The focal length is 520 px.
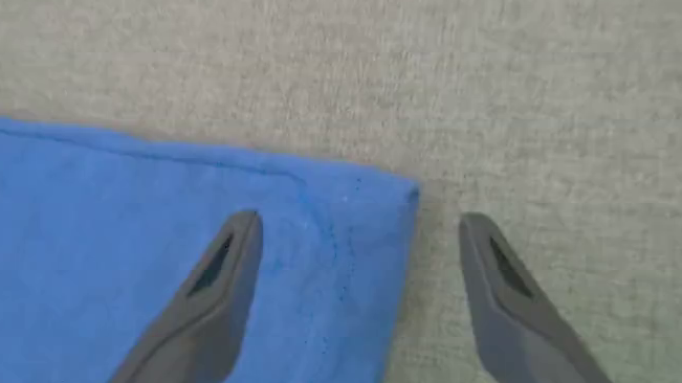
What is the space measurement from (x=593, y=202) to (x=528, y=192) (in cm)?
1.4

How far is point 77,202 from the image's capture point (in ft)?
0.469

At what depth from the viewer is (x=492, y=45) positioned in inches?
5.22

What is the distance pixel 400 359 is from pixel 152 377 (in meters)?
0.061

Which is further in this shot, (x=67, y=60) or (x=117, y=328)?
(x=67, y=60)

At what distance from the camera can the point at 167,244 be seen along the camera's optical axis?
0.133m

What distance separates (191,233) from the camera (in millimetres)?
132

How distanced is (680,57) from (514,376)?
0.093m

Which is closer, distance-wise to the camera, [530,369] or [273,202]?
[530,369]

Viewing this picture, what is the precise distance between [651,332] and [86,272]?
13.4cm

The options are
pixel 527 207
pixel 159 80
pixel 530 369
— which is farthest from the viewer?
pixel 159 80

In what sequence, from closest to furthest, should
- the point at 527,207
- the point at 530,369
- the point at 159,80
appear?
the point at 530,369 → the point at 527,207 → the point at 159,80

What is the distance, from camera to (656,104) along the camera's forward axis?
0.119 meters

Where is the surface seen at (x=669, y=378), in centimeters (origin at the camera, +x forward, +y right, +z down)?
(10.4, 6.7, 3.8)

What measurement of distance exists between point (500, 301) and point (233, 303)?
4.3 centimetres

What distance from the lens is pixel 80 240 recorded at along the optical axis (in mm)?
140

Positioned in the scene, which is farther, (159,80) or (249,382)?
(159,80)

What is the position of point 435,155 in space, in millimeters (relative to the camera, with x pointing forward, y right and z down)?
(128, 23, -9)

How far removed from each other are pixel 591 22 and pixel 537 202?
5.1 cm

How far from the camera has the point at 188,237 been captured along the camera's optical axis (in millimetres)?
132

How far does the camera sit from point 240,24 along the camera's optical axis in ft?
0.504

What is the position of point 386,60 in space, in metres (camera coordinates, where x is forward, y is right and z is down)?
(0.139, 0.012, -0.036)

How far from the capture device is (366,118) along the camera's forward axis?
13.5 cm
